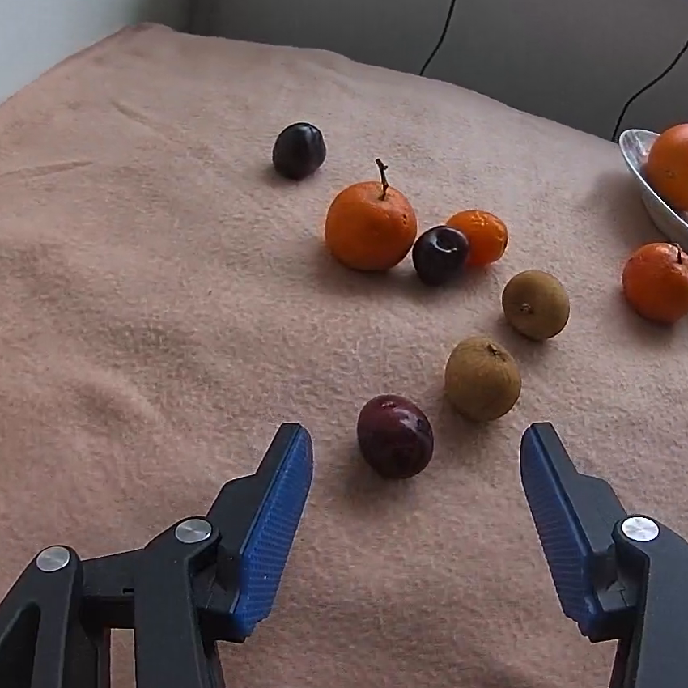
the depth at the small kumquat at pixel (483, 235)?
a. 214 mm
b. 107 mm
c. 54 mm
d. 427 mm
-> a. 214 mm
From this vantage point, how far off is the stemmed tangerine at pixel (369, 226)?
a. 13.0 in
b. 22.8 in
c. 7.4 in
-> c. 7.4 in
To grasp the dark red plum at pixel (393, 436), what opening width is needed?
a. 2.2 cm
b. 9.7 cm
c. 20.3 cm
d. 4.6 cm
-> a. 2.2 cm
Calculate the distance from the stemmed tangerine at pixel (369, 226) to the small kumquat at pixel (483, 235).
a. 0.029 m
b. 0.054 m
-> b. 0.054 m
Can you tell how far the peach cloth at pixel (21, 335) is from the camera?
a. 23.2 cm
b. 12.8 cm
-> b. 12.8 cm
